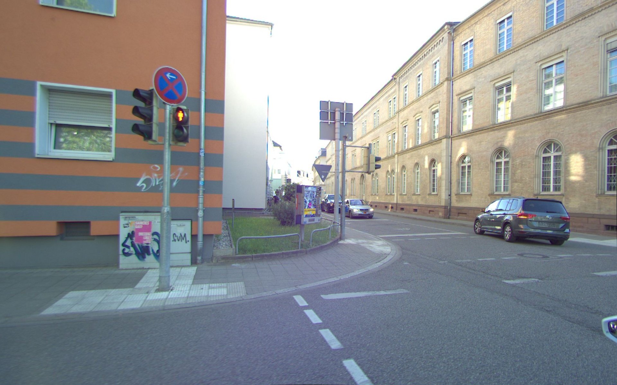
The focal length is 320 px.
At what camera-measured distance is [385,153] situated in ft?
121

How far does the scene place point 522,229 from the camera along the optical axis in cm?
1052

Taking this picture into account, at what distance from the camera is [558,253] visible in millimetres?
8543

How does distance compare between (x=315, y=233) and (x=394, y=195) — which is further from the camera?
(x=394, y=195)

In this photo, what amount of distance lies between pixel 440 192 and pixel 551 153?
8024 mm

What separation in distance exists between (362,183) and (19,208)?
1719 inches

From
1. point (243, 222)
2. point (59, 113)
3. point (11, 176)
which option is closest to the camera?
point (11, 176)

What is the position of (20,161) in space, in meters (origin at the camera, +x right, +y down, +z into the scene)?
(-5.39, -0.59, 5.86)

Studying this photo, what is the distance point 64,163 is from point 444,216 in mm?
22830

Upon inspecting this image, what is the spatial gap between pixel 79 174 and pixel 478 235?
12.8 metres

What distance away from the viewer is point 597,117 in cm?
1446

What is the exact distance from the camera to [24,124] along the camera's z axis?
19.3 ft

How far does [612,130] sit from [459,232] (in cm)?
836

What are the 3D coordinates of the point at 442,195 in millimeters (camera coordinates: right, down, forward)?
(9924, 43, 23762)

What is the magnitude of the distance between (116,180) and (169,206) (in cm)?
110

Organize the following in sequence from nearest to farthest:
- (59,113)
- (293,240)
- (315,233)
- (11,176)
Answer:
(11,176), (59,113), (293,240), (315,233)

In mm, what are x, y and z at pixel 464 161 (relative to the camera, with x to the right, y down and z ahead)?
(10919, -2286, 22465)

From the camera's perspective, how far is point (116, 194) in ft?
20.8

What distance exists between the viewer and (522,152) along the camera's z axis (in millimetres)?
17996

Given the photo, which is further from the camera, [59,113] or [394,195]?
[394,195]

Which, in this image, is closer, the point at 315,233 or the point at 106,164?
the point at 106,164

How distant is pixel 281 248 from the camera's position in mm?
7947

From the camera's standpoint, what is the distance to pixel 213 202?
6.82 meters
